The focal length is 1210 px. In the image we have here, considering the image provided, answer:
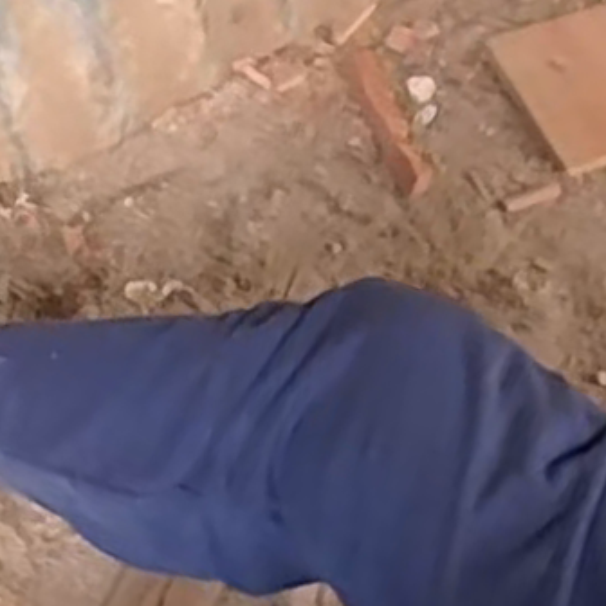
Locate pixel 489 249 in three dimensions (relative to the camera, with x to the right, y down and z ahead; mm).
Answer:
(130, -38, 870)

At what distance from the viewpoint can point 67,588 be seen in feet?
2.387

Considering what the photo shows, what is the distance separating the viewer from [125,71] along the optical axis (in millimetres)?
858

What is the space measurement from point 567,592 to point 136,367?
0.806ft

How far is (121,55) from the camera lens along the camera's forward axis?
84.6 centimetres

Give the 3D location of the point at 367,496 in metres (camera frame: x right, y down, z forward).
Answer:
(0.025, 0.077, 0.492)

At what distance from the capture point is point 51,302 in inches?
33.14

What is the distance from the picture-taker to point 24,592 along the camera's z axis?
72.7 centimetres

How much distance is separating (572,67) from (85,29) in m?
0.375

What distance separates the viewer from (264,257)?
0.863m

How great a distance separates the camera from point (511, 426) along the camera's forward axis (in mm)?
484

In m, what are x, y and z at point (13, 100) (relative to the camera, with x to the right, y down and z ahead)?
(-0.200, -0.140, 0.819)

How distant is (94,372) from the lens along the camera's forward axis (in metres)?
0.626

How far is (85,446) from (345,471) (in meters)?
0.175

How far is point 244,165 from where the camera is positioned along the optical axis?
904 mm
